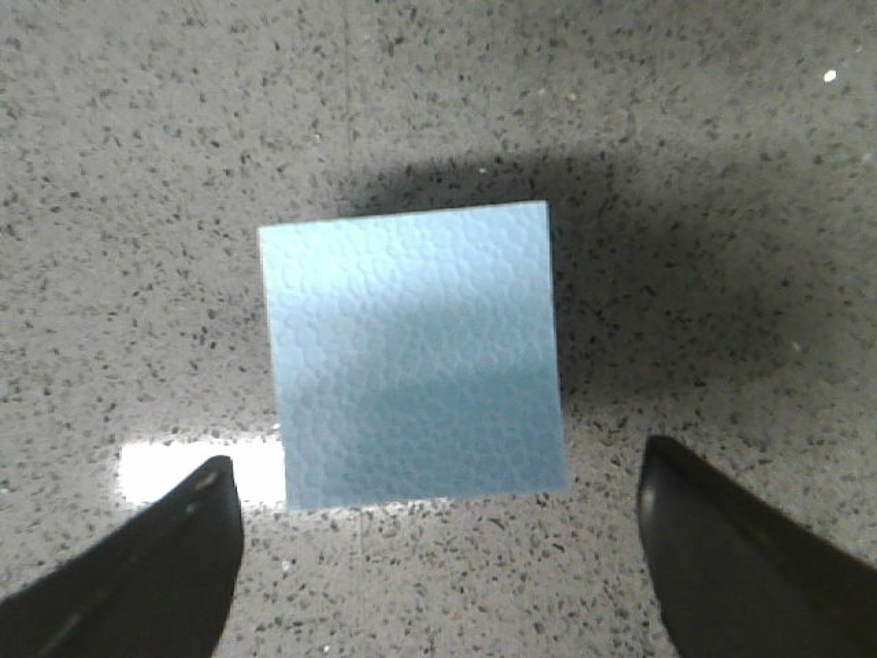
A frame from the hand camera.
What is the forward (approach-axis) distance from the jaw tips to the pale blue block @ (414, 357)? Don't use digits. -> Three centimetres
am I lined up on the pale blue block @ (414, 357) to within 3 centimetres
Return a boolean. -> True
